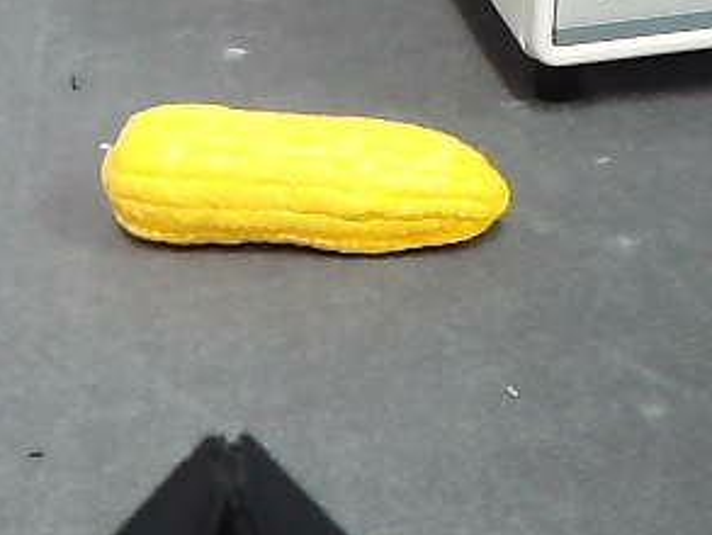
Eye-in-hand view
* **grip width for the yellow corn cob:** 4.3cm
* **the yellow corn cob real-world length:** 13.5cm
